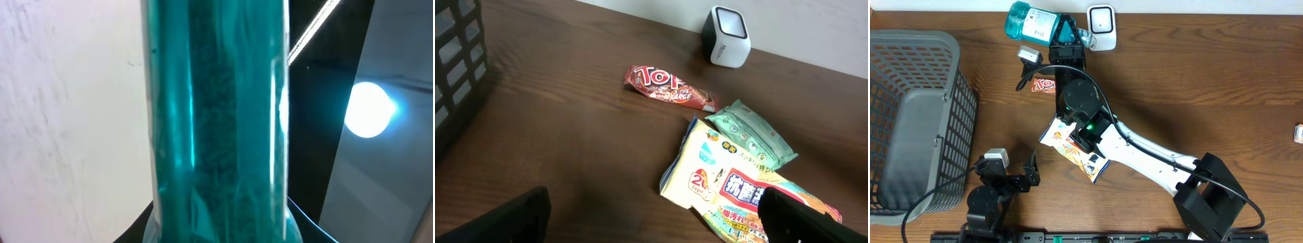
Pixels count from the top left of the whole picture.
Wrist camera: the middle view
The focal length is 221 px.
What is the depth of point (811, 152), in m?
0.380
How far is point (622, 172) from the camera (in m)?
0.249
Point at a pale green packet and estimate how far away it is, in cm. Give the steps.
Pixel: (751, 132)
Opposite edges: (721, 109), (788, 161)
Apparent span = sqrt((788 - 721)^2 + (161 - 109)^2) = 85 px
Actual span ≈ 12.4 cm
Distance from the camera = focal length * actual span / apparent span = 221 * 12.4 / 85 = 32.2 cm
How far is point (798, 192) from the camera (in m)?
0.236
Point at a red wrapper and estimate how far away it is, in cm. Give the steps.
Pixel: (668, 88)
Opposite edges: (626, 73), (717, 105)
Apparent span = sqrt((717 - 626)^2 + (105 - 73)^2) = 96 px
Actual span ≈ 15.7 cm
Distance from the camera = focal length * actual span / apparent span = 221 * 15.7 / 96 = 36.1 cm
